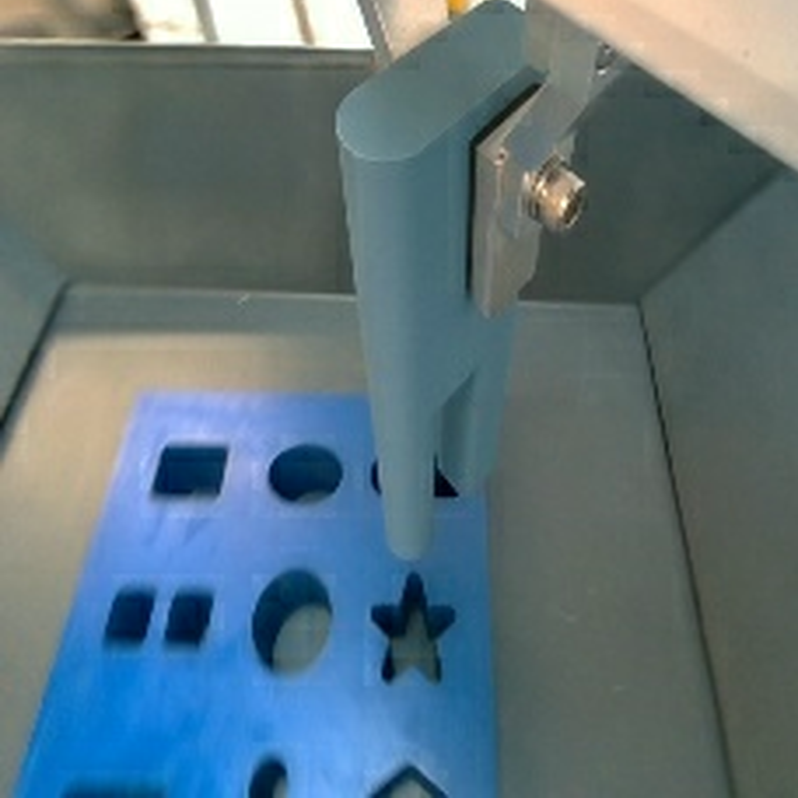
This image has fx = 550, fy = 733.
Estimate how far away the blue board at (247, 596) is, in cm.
30.2
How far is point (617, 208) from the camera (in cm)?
42.0
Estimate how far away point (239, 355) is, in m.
0.434
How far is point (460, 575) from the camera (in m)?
0.306
